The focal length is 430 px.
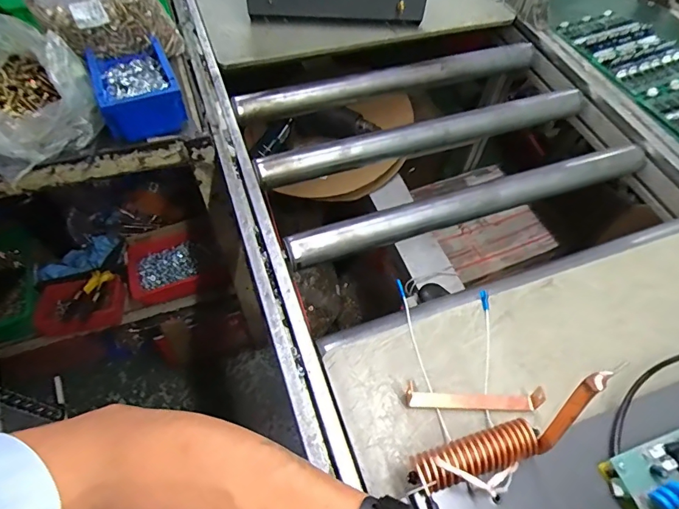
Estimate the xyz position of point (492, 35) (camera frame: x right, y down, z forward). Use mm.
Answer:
(333, -477, 932)

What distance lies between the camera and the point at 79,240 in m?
0.908

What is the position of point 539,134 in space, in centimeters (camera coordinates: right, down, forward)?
(71.6, -42.7, 153.2)

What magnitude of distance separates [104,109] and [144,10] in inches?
7.09

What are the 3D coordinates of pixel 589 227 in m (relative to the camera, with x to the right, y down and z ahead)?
(0.625, -0.068, 1.073)

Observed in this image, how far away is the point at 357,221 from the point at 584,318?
30.4 centimetres

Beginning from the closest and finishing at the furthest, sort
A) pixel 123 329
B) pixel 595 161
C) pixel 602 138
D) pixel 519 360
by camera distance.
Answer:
pixel 519 360, pixel 595 161, pixel 602 138, pixel 123 329

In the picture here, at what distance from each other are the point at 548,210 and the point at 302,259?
0.846 metres

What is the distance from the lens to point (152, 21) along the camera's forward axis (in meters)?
0.639

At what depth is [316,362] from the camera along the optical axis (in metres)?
0.461

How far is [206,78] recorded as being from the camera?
0.705 meters

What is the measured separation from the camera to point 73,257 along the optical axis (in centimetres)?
90.0

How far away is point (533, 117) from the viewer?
0.776 meters

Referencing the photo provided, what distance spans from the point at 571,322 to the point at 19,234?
107.7 centimetres

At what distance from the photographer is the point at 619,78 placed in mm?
759

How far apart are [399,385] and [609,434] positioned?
0.660 ft

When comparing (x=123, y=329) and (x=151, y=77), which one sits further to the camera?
(x=123, y=329)

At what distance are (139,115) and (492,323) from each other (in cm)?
51.4

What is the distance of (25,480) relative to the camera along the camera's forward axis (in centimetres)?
23.3

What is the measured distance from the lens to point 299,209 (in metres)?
1.038

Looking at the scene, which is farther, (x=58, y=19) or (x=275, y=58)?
(x=275, y=58)

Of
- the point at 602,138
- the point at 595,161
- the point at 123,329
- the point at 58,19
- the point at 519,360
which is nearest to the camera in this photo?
the point at 519,360

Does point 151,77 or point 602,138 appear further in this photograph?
point 602,138
